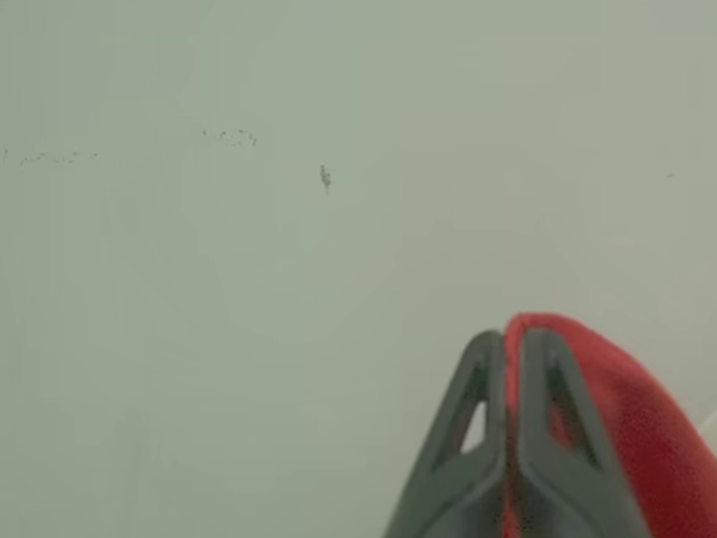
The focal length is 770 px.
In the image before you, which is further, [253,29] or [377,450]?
[377,450]

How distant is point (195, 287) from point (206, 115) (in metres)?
0.065

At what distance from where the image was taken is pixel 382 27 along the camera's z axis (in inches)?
11.94

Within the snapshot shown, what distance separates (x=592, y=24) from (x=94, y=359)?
23.9 centimetres

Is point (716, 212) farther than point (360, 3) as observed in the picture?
Yes

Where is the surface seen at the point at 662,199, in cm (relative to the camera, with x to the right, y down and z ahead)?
(13.7, -3.2, 33.3)

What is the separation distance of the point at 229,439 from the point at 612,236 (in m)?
0.184

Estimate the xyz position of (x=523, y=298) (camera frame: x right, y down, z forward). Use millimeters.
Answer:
(71, 13, 330)

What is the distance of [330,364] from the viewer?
12.72 inches

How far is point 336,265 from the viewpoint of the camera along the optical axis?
1.038ft

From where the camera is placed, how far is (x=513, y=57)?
1.025 feet

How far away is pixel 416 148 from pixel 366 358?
89mm

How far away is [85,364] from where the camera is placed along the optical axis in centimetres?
30.9

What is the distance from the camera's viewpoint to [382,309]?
12.67 inches

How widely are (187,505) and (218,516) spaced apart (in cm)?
1.3

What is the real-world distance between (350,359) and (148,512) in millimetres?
99

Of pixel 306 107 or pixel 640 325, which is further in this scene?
pixel 640 325

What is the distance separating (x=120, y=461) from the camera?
0.317m

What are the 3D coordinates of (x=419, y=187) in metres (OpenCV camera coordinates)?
(0.025, -0.033, 0.316)

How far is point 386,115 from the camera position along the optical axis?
309 millimetres

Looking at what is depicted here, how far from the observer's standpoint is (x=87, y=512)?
319 mm
